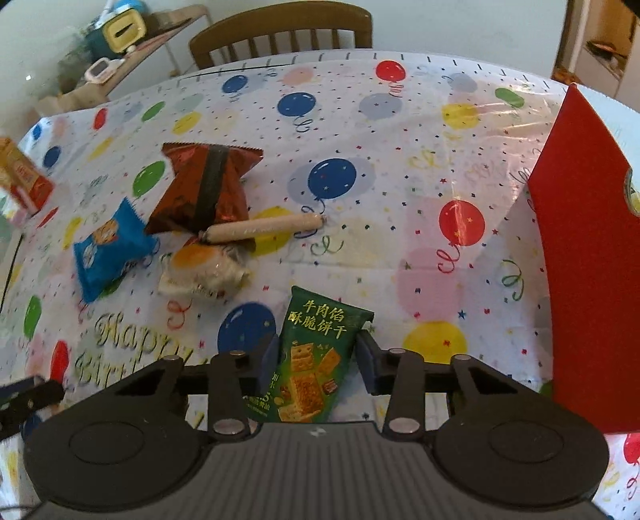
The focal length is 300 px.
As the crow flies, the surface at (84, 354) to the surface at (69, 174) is 0.329 metres.
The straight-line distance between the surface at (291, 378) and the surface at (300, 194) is 0.144 metres.
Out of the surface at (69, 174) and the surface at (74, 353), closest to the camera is the surface at (74, 353).
